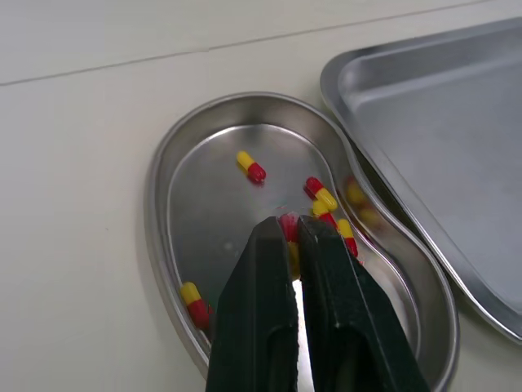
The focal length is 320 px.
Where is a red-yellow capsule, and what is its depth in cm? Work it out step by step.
Pixel: (256, 173)
Opposite edges: (237, 154), (263, 181)
Size in the image = sqrt((263 - 237)^2 + (181 - 154)^2) = 37 px
Actual size ≈ 2.4 cm
Depth = focal length * actual size / size in the image = 320 * 2.4 / 37 = 20.8 cm
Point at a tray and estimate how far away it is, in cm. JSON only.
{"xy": [441, 106], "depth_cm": 24.9}
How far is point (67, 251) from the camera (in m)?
0.16
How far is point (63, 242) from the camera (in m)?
0.17
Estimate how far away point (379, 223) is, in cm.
16.5
